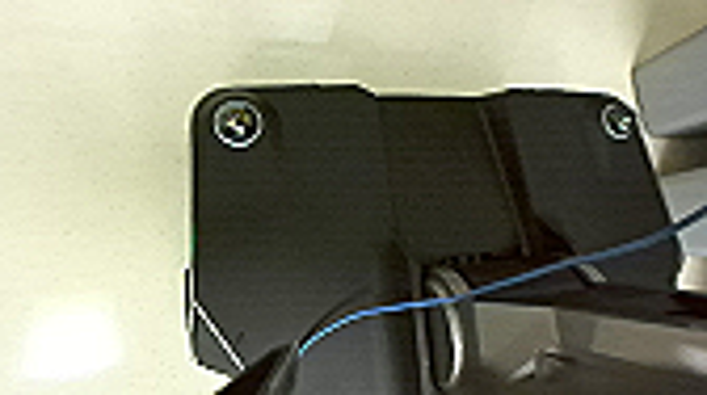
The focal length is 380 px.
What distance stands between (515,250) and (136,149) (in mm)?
643

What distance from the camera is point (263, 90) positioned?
45.5 cm

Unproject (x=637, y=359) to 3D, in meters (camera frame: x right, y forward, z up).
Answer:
(0.170, 0.227, -0.097)

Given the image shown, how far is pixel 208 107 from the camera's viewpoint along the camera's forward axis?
0.431 m

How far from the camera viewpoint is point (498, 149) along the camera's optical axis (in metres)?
0.537

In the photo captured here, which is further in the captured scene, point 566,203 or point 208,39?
point 208,39

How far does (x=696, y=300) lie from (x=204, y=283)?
417 millimetres

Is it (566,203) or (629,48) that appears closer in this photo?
(566,203)

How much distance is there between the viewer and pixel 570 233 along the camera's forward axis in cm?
49.2

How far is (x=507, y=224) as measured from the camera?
19.86 inches

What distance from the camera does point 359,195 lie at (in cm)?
44.2

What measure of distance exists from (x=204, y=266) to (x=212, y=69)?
47.7 cm

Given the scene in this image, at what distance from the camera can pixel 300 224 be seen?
0.423m

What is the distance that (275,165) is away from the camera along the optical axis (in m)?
0.435

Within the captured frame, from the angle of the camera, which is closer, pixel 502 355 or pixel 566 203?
pixel 502 355

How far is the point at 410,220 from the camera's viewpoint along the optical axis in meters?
0.476

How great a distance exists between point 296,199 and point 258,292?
0.108m

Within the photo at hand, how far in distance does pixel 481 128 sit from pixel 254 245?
0.361m

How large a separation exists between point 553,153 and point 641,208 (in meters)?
0.155

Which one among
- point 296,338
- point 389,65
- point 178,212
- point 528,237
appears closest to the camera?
point 296,338

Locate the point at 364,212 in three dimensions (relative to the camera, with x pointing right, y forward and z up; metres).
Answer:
(0.012, 0.436, -0.017)

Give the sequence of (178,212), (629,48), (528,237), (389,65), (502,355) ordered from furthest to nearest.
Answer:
(629,48) > (389,65) > (178,212) > (528,237) > (502,355)

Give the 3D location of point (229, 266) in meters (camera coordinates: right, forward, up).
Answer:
(-0.130, 0.402, -0.073)
